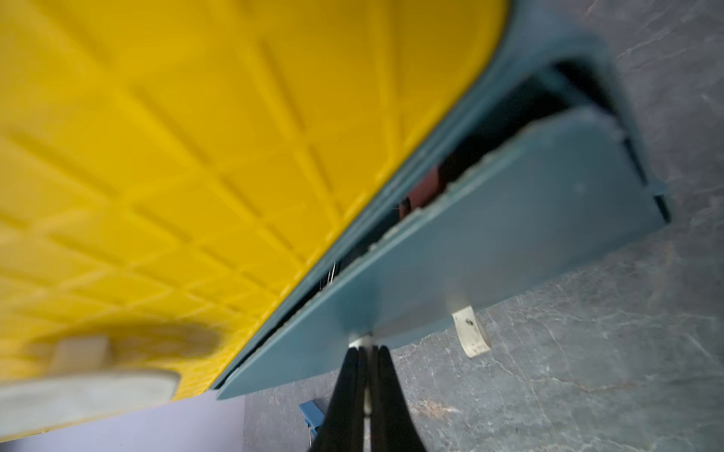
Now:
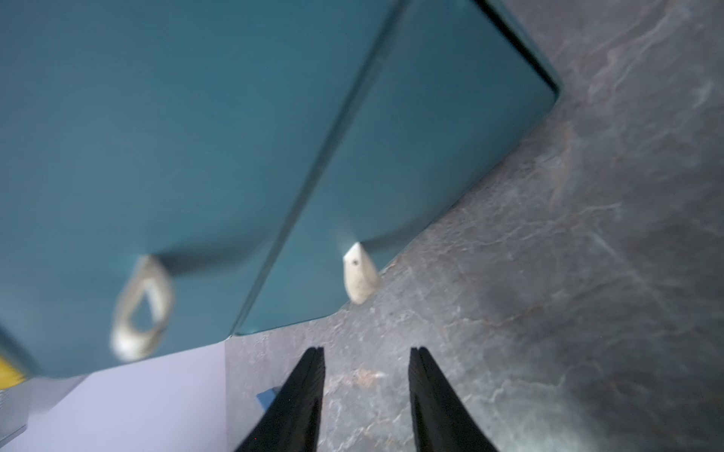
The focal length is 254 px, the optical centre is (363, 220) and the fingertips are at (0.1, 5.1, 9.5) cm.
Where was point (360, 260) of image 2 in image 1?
[474, 322]
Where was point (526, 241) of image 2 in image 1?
[623, 327]
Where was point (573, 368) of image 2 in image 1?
[665, 439]
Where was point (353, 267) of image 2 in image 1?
[467, 326]
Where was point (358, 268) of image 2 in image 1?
[474, 328]
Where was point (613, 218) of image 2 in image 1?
[709, 328]
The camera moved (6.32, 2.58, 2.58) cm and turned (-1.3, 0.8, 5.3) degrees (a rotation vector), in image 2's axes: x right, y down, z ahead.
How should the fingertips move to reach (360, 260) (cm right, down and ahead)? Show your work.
Match in image 1: (474, 322)
Lens distortion: small
Corrected for the turn = (474, 322) rotated by (1.3, -0.8, -5.3) degrees = (477, 304)
Parallax in x = 477 − 360 = 117 px
Pixels from centre = 477 − 363 = 114 px
Depth = (focal length × move right − pixels from centre × move ahead) / parallax = (254 × 6.32 − 114 × 2.58) / 117 = (1605.28 − 294.12) / 117 = 1311.16 / 117 = 11.2 cm
Right of the camera = (x − centre x) × depth / focal length = (360 − 363) × 11.2 / 254 = -0.1 cm
Down from the camera = (y − centre y) × depth / focal length = (260 − 220) × 11.2 / 254 = 1.8 cm
From the fingertips = (right, down, depth) − fingertips = (-0.1, 1.8, 11.2) − (0.1, 5.1, 9.5) = (-0.2, -3.3, 1.7) cm
Between the fingers? no
